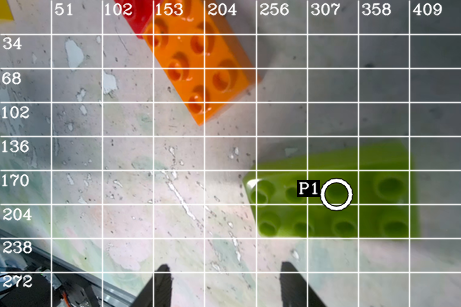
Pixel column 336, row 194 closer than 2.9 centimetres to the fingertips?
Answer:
No
